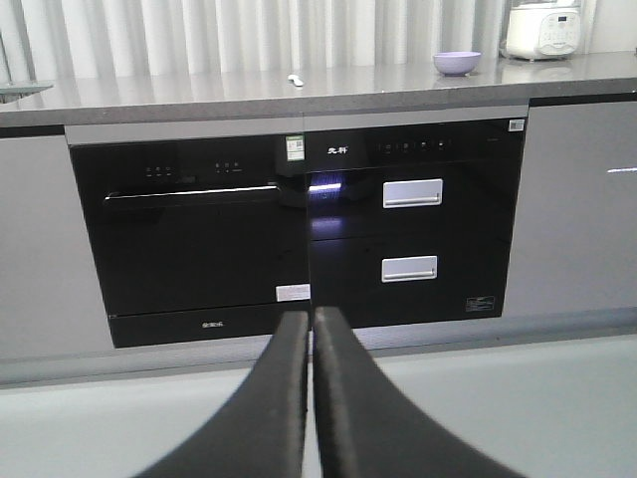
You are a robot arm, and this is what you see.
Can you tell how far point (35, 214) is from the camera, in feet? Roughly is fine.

About 4 feet.

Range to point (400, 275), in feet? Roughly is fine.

5 feet or so.

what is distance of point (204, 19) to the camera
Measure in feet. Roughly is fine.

6 feet or so.

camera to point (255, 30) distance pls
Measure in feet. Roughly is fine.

About 6 feet.

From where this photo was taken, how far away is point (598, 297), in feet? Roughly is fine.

That's 5 feet.

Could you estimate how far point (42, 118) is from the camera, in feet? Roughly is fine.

It's roughly 4 feet from the lens.

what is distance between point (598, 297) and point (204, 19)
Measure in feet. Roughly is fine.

Somewhere around 5 feet.

